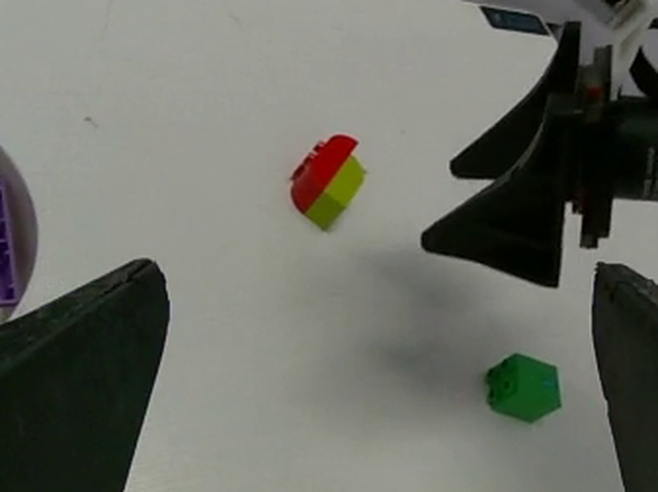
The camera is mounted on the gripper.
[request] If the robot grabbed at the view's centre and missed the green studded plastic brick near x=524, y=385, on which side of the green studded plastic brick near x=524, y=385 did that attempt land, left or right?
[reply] left
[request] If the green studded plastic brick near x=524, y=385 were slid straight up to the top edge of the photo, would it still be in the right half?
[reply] yes
